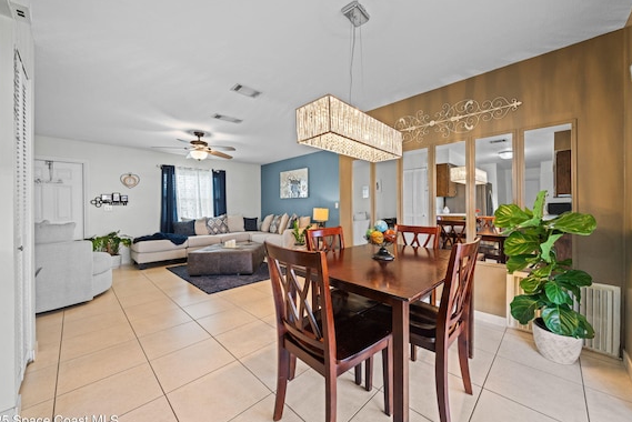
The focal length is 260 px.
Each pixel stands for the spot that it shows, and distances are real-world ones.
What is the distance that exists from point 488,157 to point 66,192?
22.6 ft

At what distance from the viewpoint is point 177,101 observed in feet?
10.8

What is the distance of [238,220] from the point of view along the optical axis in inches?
268

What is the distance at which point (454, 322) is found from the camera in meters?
1.42

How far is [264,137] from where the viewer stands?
193 inches

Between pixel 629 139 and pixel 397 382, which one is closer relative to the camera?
pixel 397 382

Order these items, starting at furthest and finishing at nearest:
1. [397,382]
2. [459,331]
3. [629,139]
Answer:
1. [629,139]
2. [459,331]
3. [397,382]

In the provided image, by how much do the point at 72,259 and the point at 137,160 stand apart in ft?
11.3

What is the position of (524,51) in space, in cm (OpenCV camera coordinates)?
(181, -139, 217)

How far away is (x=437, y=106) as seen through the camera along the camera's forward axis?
2908mm

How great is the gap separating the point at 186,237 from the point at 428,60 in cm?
532

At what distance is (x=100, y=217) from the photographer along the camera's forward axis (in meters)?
5.36

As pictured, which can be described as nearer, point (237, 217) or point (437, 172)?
point (437, 172)

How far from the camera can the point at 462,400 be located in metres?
1.55

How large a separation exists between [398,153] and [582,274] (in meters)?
1.64

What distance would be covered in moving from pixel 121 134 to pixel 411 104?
15.9 ft

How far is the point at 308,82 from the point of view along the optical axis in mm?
2783

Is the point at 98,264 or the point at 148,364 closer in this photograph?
the point at 148,364

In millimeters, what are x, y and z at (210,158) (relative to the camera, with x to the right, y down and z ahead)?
(-2652, -1351, 6648)

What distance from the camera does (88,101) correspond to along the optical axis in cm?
330

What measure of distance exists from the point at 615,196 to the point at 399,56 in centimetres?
203

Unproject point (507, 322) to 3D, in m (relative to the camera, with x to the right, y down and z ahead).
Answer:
(1.81, 1.05, 2.43)

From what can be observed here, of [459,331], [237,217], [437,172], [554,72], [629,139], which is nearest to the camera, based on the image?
[459,331]
